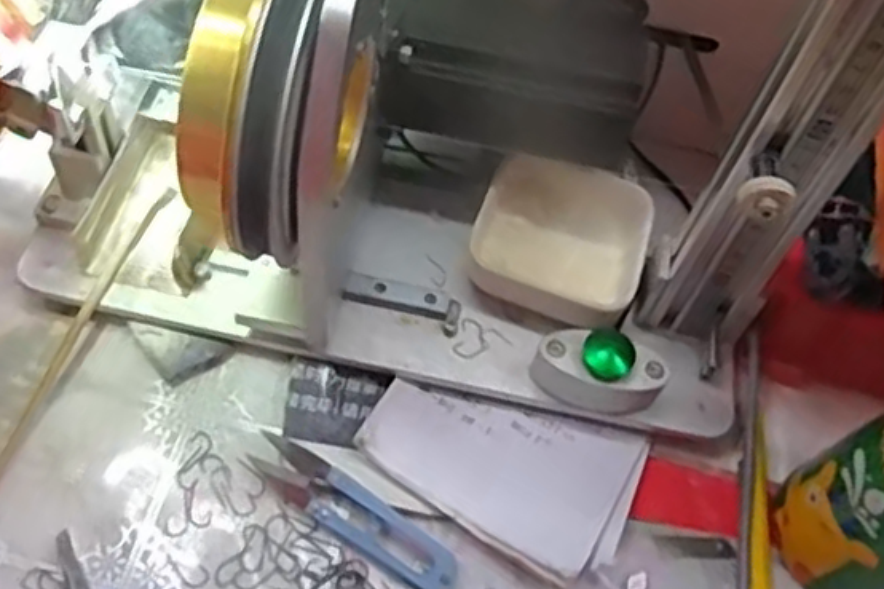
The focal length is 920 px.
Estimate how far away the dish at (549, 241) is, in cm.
45.6
